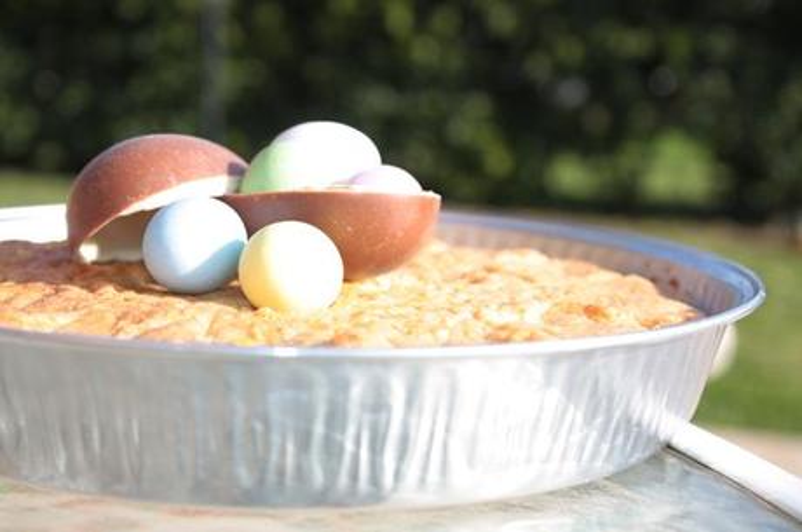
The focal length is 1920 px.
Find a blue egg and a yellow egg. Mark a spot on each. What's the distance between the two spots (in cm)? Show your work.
Blue egg: at (194, 245), depth ≈ 52.3 cm
Yellow egg: at (292, 267), depth ≈ 50.5 cm
Gap in the image plane ≈ 2.8 cm
Depth gap = 52.3 − 50.5 = 1.8 cm
Total distance = √(gap in the image plane² + depth gap²) = √(2.8² + 1.8²) = 3.3 cm
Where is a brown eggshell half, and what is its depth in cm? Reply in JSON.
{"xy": [351, 222], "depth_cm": 53.4}
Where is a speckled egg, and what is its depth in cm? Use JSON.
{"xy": [311, 157], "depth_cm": 55.8}
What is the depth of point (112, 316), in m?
0.508
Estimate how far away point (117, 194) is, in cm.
54.5
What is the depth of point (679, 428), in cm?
51.4
